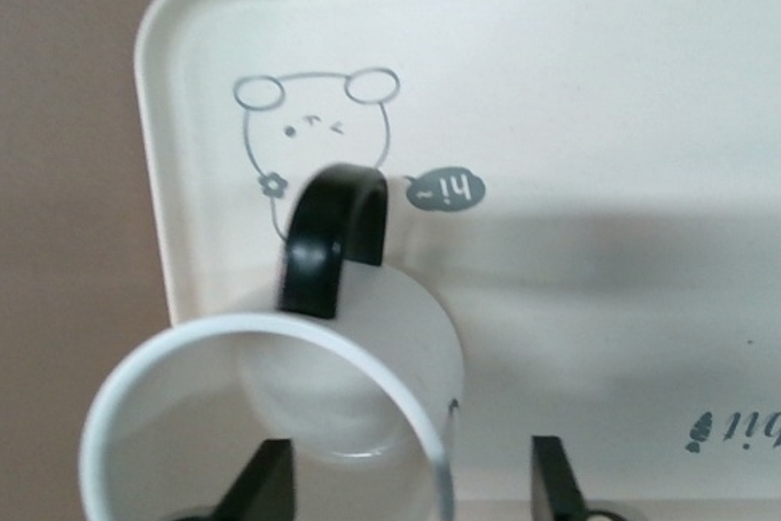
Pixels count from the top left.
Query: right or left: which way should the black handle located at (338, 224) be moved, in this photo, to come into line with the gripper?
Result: right
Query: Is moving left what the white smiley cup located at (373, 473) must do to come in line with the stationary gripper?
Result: no
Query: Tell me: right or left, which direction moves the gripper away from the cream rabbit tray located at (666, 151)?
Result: left
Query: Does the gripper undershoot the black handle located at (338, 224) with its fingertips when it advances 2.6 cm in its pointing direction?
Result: no
